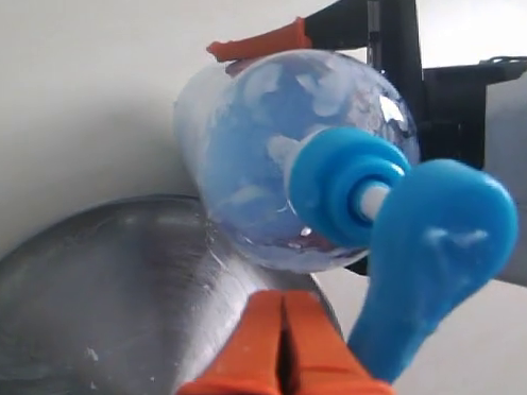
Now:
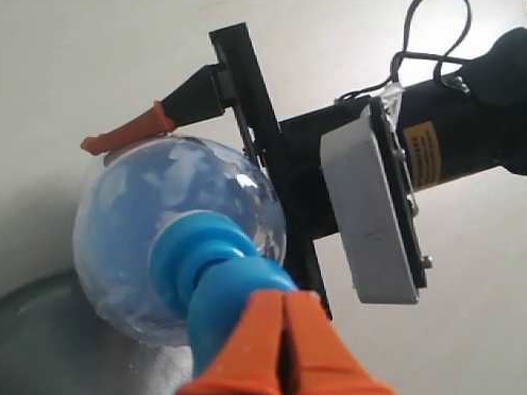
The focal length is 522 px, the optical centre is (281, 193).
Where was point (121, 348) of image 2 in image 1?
[187, 289]
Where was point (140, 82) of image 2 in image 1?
[242, 26]
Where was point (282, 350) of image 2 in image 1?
on the gripper
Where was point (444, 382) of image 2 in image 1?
[488, 394]
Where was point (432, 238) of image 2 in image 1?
hidden
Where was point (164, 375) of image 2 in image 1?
[223, 325]
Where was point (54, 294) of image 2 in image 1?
[134, 220]
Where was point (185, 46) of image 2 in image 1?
out of view
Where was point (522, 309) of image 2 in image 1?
out of view
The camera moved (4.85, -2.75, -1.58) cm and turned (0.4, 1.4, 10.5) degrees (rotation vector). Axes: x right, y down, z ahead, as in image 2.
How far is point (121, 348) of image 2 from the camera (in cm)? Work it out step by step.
Same point in image 1: (187, 289)
Lens distortion: small
Without the rotation = (187, 289) rotated by (-0.4, -1.4, -10.5) degrees = (193, 310)
Parallax in x = 193 − 121 = 72 px
Pixels from centre = 193 − 281 = -88 px
Depth = (focal length × move right − pixels from centre × move ahead) / parallax = (522 × 4.85 − (-88) × (-1.58)) / 72 = (2531.7 − 139.04) / 72 = 2392.66 / 72 = 33.2 cm
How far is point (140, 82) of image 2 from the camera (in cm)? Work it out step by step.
Same point in image 1: (242, 26)
Lens distortion: small
Without the rotation = (242, 26) rotated by (-0.4, -1.4, -10.5) degrees = (200, 41)
Parallax in x = 200 − 140 = 60 px
Pixels from centre = 200 − 281 = -81 px
Depth = (focal length × move right − pixels from centre × move ahead) / parallax = (522 × 4.85 − (-81) × (-1.58)) / 60 = (2531.7 − 127.98) / 60 = 2403.72 / 60 = 40.1 cm
